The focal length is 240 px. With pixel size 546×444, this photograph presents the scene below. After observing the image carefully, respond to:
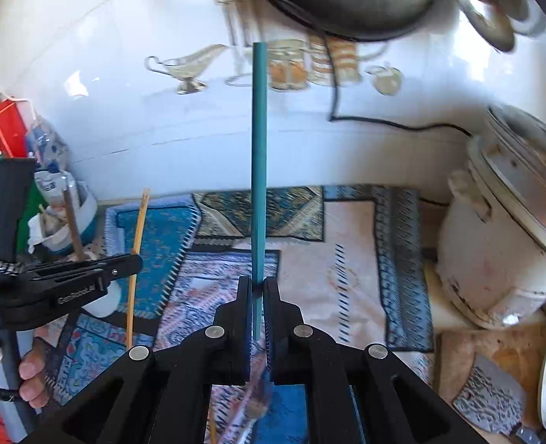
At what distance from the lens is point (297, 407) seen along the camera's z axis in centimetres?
22.9

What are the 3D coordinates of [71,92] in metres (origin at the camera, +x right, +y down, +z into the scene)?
(-0.386, -0.258, 0.292)

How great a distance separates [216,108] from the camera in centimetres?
32.9

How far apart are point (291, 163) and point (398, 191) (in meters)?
0.195

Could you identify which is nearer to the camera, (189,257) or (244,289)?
(244,289)

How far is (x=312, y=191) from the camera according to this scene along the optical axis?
0.409 meters

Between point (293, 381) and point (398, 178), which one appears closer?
point (293, 381)

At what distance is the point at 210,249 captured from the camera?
16.56 inches

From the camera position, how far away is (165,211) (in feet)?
1.567

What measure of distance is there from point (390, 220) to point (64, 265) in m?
0.444

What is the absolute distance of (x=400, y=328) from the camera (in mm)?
279

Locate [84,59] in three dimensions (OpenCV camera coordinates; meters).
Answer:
(-0.321, -0.291, 0.247)

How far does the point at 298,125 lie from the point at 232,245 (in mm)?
233

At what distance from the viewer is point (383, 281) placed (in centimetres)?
34.3

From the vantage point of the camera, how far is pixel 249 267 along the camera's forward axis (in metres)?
0.386

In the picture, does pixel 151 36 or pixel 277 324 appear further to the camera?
pixel 151 36

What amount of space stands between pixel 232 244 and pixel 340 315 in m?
0.223
